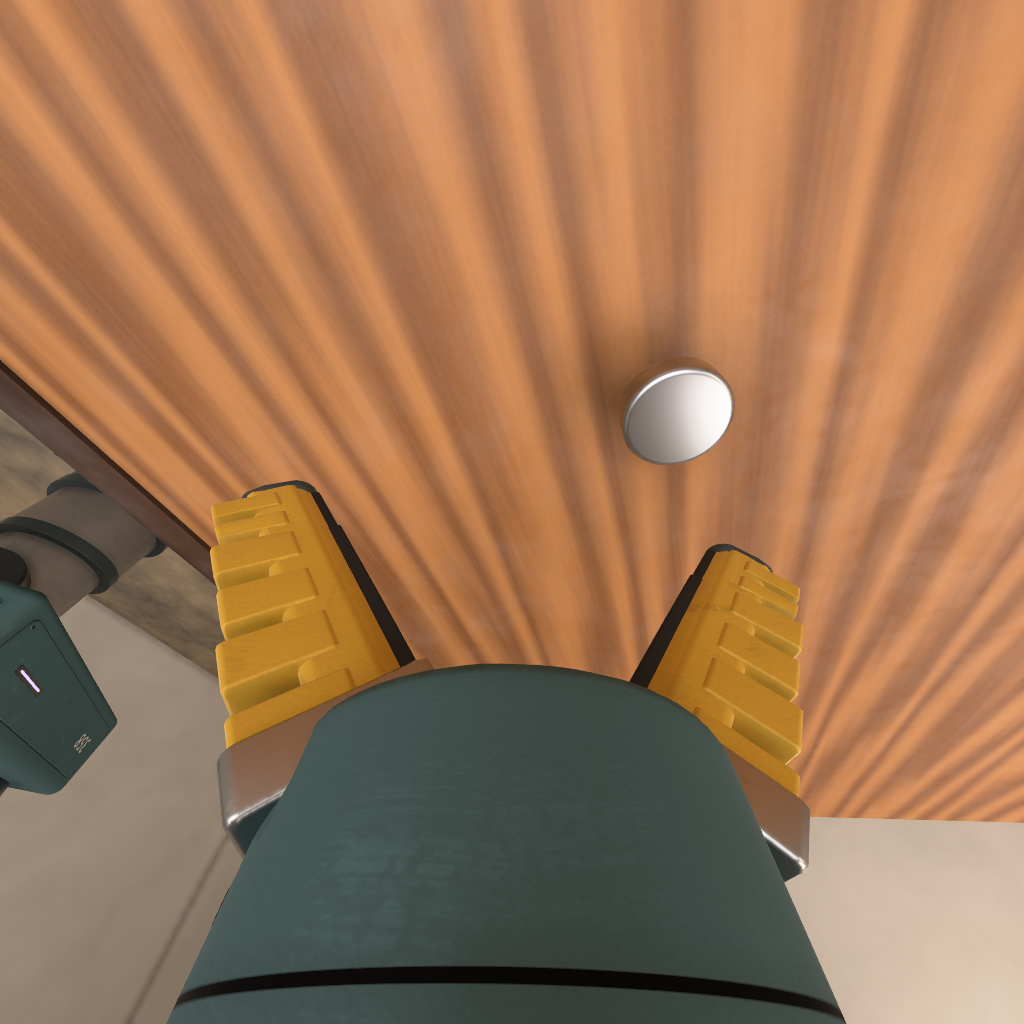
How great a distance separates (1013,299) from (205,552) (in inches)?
25.26

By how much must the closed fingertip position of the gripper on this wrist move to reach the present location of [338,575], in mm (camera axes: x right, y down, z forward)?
(-36, 0, -42)

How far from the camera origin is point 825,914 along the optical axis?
1.469m

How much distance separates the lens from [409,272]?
0.714 ft

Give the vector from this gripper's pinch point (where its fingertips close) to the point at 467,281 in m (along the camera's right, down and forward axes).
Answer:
(-0.027, -0.148, 0.100)

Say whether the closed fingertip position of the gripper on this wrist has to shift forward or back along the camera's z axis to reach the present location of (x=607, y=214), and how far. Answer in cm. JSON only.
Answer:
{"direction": "forward", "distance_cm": 7.5}

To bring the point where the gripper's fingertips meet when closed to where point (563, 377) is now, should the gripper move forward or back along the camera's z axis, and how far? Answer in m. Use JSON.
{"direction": "forward", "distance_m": 0.130}

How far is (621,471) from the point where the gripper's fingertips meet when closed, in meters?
0.196

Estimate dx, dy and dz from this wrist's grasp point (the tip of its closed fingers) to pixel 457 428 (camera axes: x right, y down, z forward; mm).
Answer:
(-41, -75, 161)

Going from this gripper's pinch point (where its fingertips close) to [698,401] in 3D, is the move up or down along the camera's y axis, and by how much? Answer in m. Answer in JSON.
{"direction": "up", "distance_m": 0.072}

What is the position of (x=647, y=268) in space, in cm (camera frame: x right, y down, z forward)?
(7.5, -13.4, 20.6)

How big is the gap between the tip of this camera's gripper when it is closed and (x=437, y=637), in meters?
0.388

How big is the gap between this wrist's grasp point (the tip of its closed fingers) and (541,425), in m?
0.172

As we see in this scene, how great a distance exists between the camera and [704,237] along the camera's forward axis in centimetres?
19.5

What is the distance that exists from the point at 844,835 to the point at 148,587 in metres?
3.494

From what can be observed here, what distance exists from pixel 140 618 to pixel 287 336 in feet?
9.395

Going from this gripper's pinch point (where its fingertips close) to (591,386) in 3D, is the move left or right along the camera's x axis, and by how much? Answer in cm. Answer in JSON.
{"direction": "right", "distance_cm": 5.3}

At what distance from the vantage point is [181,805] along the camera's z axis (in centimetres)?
226.4

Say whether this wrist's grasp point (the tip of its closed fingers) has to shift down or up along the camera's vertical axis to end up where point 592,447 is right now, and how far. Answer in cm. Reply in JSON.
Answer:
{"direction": "up", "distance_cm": 6.1}

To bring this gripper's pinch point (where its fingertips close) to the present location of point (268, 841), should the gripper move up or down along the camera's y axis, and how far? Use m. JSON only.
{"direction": "down", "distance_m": 0.021}
